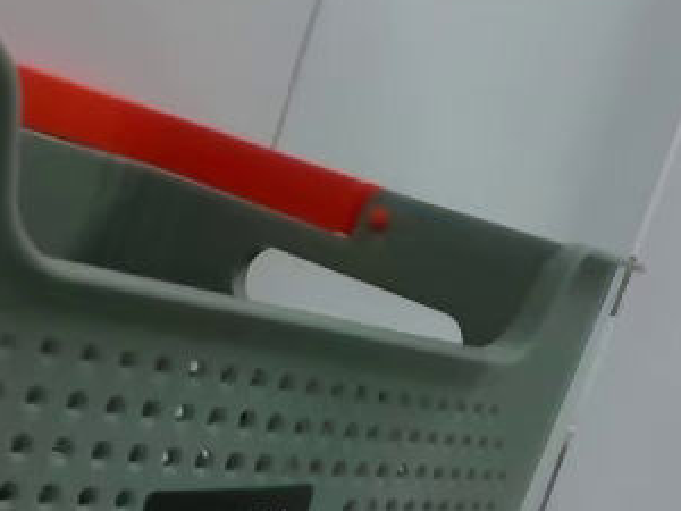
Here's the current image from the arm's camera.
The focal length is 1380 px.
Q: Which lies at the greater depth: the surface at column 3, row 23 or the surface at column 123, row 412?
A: The surface at column 3, row 23.
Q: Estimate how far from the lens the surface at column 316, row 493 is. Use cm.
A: 34.4 cm.
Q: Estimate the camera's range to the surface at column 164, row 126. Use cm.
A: 58.1 cm.
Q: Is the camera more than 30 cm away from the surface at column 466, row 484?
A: Yep.
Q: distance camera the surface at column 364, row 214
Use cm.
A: 54.0 cm.
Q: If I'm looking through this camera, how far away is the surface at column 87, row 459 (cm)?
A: 28.1 cm.
